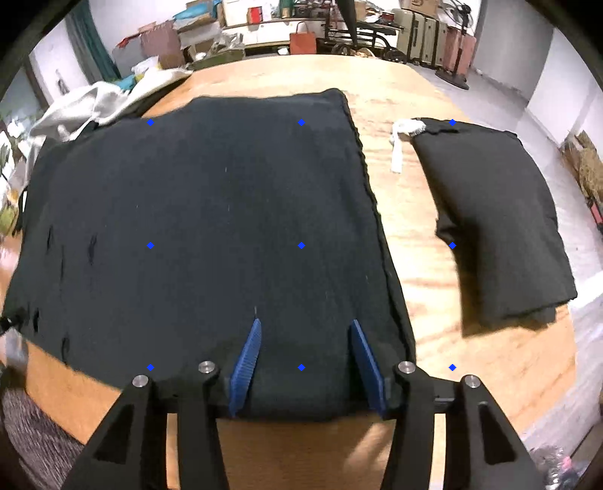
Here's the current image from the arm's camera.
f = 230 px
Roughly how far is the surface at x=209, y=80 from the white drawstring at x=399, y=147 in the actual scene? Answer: It's about 37.6cm.
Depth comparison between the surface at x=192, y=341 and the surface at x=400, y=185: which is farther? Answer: I'd go with the surface at x=400, y=185.
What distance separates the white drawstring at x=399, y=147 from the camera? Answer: Roughly 20.5cm from the viewpoint.
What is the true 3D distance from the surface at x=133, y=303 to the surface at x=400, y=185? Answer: Roughly 23.7cm in a straight line.
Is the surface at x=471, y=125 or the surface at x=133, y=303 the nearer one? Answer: The surface at x=133, y=303 is closer.
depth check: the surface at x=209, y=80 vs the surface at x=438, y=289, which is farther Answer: The surface at x=209, y=80 is the more distant one.
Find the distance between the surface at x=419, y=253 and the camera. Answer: 15.5cm.
